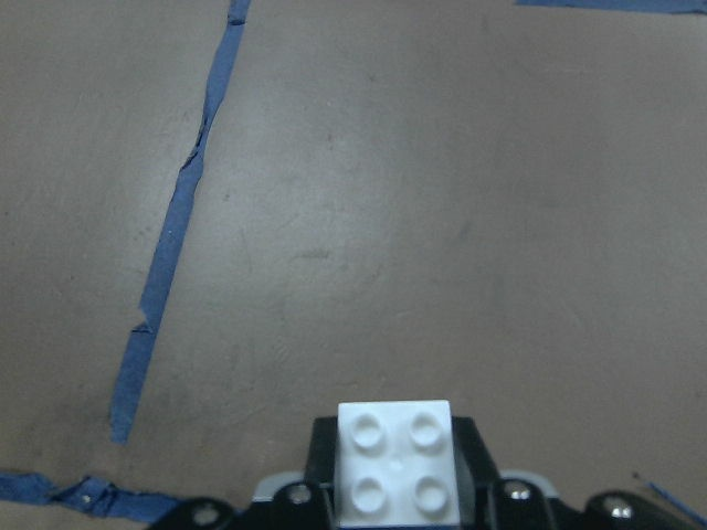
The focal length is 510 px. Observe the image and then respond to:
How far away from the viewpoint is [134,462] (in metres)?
0.17

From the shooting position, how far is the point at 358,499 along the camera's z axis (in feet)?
0.44

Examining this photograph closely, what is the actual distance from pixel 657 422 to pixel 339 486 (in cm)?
11.1

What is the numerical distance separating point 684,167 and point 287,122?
0.17 m

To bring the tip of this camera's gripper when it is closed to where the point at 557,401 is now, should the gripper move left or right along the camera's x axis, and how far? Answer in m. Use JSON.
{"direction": "right", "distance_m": 0.057}

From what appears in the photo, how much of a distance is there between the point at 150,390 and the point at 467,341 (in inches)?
4.49

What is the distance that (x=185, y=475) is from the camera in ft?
0.56

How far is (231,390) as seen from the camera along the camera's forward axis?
181mm

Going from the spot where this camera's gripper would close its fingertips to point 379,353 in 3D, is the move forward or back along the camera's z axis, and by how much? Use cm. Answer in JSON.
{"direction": "forward", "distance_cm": 2.4}

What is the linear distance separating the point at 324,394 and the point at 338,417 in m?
0.04

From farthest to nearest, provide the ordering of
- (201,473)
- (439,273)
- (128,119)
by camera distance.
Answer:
1. (128,119)
2. (439,273)
3. (201,473)

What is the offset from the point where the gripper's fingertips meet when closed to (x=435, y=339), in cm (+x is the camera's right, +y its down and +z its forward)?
(1.7, -3.1, 2.5)

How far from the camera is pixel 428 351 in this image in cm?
18.4

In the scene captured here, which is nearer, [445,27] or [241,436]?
[241,436]

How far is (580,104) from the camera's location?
224 mm

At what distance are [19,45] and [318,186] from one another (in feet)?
0.57

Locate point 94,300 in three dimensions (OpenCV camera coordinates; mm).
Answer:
(-100, 14, 196)

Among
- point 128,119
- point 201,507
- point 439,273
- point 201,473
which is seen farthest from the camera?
point 128,119

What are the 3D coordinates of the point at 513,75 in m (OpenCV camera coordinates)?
(0.071, -0.085, 0.232)

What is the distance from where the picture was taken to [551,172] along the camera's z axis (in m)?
0.21

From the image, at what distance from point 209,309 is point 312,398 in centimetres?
5.2

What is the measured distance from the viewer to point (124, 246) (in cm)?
20.5

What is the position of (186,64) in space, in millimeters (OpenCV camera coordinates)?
(-80, -95, 243)

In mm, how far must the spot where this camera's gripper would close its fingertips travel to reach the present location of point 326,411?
29

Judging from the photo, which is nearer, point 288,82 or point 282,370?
point 282,370

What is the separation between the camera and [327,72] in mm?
237

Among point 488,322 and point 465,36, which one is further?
point 465,36
